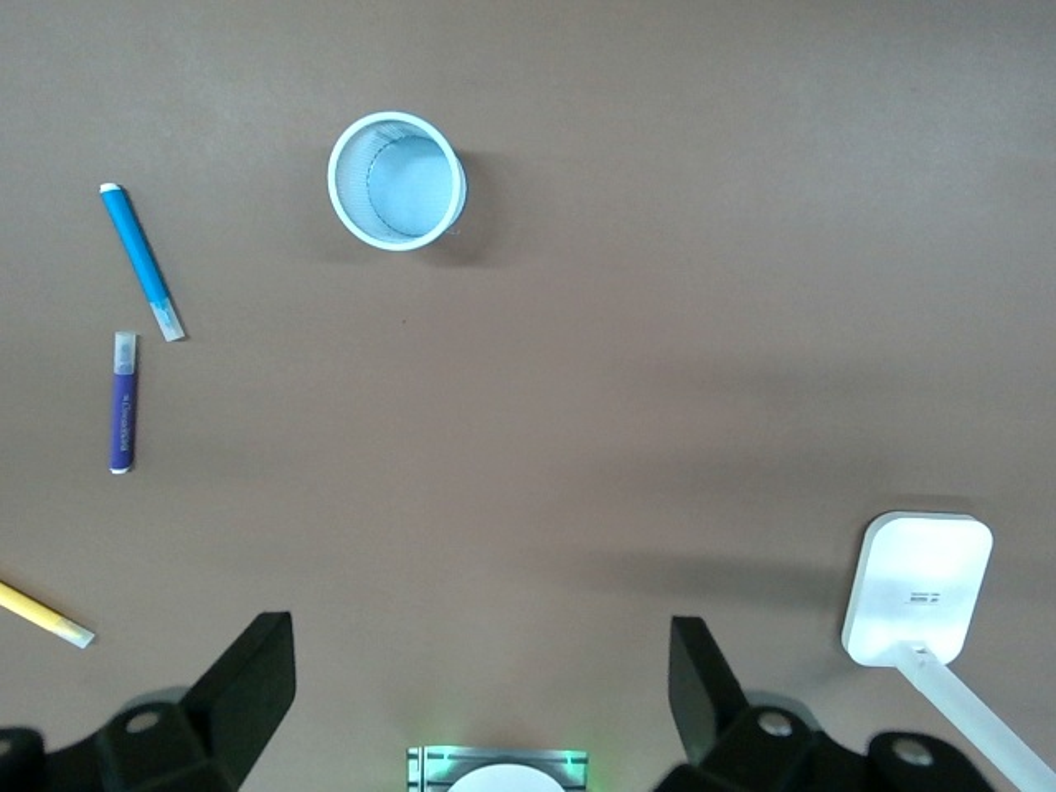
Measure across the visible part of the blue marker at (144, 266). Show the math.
Actual span: about 13.2 cm
Edge pixels: (108, 183), (177, 339)
Apparent span = sqrt((177 - 108)^2 + (339 - 183)^2) = 171 px
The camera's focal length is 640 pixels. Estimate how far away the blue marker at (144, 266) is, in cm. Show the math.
Distance from the camera = focal length * actual span / apparent span = 640 * 13.2 / 171 = 49.4 cm
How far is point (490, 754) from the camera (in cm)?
69.2
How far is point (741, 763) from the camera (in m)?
0.094
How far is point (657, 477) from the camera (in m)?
0.599
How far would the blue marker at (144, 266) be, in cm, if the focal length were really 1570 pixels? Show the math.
Distance from the camera = focal length * actual span / apparent span = 1570 * 13.2 / 171 = 121.2 cm
